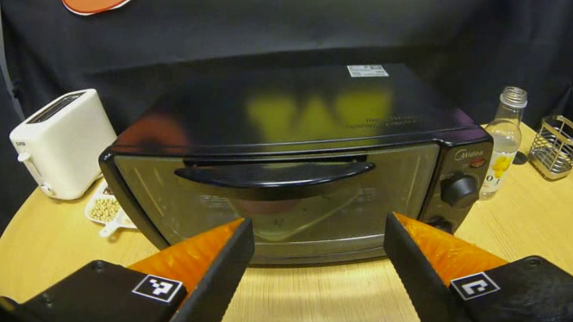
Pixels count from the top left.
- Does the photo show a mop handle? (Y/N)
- N
- Based on this photo, what's the distance between pixel (121, 182) and the handle near (277, 175)? Measure in centimeters. Tell me briefly.
- approx 14.2 centimeters
- is the black electric oven near (289, 114) behind pixel (302, 191) depth-wise
(Y/N)
- Y
